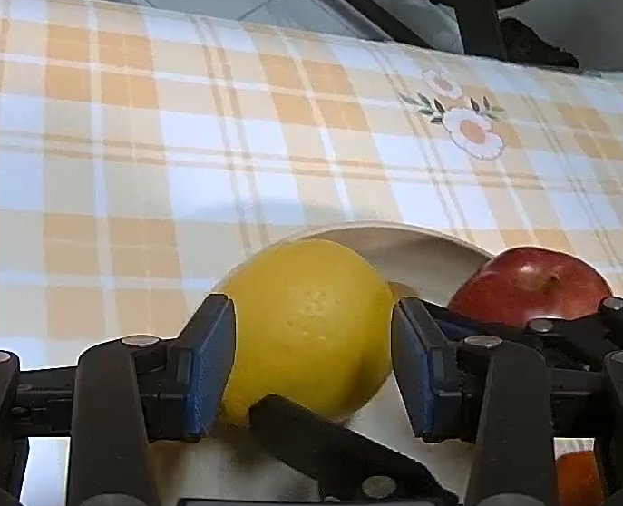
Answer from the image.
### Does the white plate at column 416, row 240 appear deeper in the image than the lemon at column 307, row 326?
Yes

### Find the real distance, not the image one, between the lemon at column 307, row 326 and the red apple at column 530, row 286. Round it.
9 cm

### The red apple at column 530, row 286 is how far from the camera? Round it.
22 cm

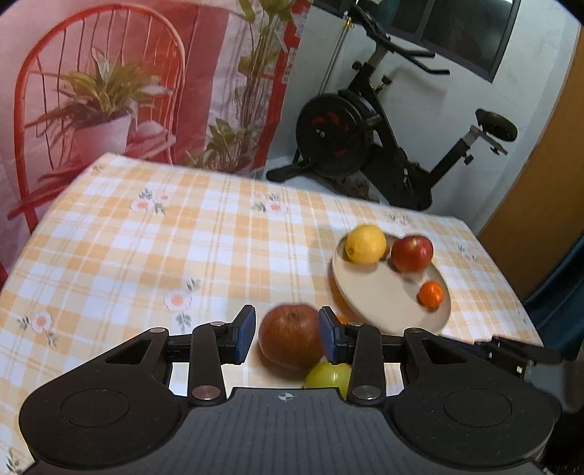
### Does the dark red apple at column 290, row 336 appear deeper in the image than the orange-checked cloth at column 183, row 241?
No

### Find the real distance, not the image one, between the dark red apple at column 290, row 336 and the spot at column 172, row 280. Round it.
15 cm

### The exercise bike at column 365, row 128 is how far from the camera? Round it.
119 cm

